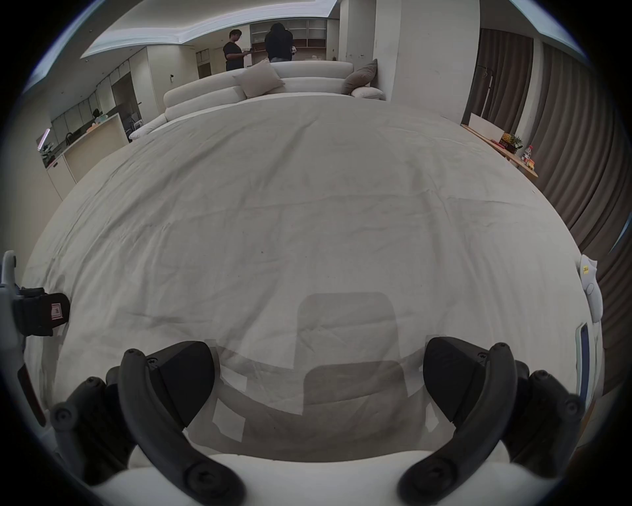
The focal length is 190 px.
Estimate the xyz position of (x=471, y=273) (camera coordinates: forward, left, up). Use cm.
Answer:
(18.9, -20.5, -2.6)

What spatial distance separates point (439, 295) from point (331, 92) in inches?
85.60

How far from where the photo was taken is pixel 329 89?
4.825 ft

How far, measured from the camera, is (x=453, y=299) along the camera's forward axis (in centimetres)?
18.1

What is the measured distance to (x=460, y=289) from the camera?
0.185 m

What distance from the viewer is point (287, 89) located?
147.5cm

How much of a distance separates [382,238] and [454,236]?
0.110m

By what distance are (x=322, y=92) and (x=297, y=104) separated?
160.7cm

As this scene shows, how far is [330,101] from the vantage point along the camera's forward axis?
490 millimetres

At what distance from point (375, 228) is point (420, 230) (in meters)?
0.062

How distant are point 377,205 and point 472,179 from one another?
24.5 cm

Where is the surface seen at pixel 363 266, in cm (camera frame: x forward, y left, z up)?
(20.8, -5.5, -1.5)

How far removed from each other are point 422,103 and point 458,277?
176.6 centimetres

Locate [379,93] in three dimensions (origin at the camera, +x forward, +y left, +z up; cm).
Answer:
(115.8, -54.8, 136.8)

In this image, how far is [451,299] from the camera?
0.181 meters

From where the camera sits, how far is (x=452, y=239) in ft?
0.695

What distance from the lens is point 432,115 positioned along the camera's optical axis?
0.529 metres

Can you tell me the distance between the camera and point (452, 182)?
0.265 m
